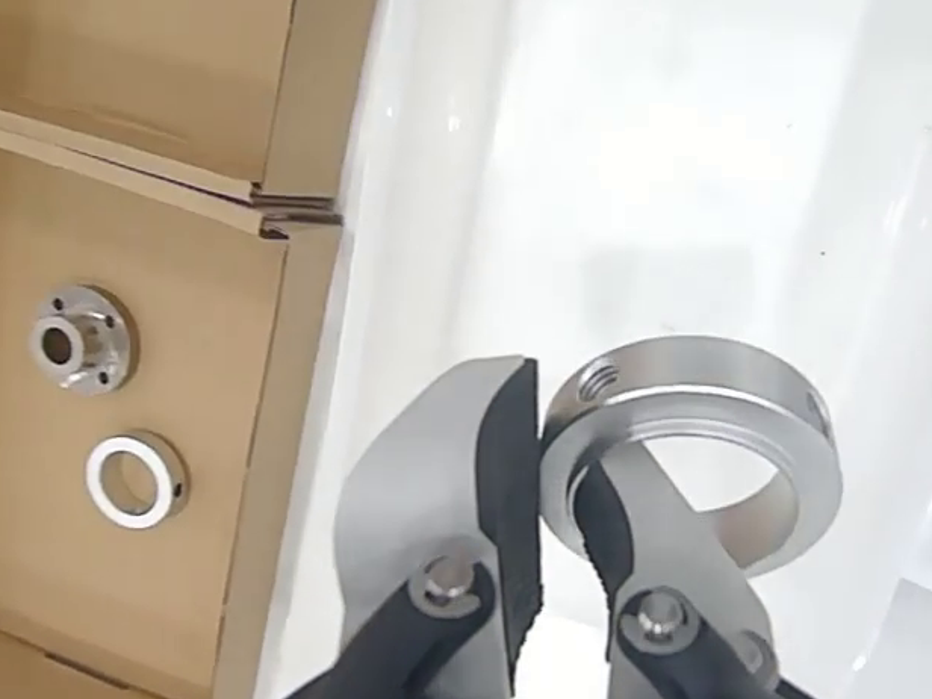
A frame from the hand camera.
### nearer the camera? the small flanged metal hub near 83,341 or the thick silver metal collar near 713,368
thick silver metal collar

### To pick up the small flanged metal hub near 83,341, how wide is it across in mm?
48

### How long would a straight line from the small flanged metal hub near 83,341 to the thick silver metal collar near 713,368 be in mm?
342

